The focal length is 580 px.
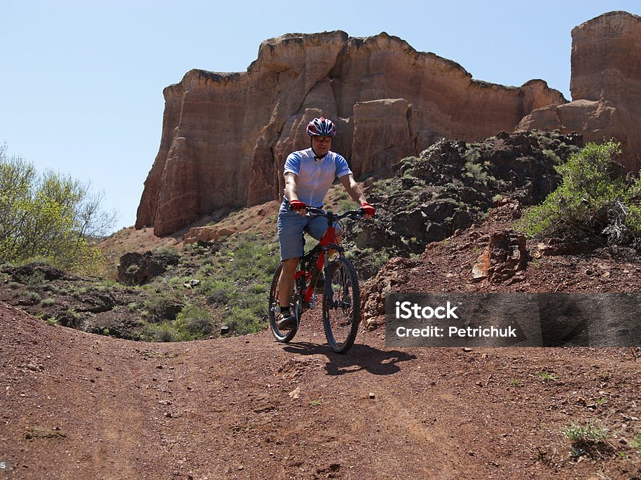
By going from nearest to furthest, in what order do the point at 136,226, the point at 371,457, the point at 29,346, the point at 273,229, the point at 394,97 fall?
the point at 371,457, the point at 29,346, the point at 273,229, the point at 394,97, the point at 136,226

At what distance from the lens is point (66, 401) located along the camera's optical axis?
4.27 metres

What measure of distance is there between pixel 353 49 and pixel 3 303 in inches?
1154

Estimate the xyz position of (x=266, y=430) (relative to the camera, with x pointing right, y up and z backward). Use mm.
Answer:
(-370, -1308, -4005)

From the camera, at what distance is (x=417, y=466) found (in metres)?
3.26

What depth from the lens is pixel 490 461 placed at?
10.7 feet

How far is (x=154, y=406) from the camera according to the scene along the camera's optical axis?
459cm

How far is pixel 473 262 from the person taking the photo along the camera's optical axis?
290 inches

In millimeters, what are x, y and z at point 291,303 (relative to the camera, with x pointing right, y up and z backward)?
(-319, -686, -6326)

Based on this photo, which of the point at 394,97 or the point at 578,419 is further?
the point at 394,97

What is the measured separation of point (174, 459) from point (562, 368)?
279 cm

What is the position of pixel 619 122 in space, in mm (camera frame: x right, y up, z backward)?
(14221, 5582, -27926)

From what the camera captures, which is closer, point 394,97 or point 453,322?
point 453,322

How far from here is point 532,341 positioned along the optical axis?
5.28 metres

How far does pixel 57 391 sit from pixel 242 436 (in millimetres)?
1529

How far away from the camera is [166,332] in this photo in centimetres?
1062

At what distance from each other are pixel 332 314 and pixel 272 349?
28.8 inches

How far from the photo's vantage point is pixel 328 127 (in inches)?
234

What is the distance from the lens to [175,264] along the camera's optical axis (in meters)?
22.9

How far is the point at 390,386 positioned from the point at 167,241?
33620 millimetres

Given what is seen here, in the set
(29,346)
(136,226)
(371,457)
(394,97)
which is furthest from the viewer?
(136,226)

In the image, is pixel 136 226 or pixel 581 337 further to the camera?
pixel 136 226

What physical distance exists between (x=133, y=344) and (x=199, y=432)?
3.11m
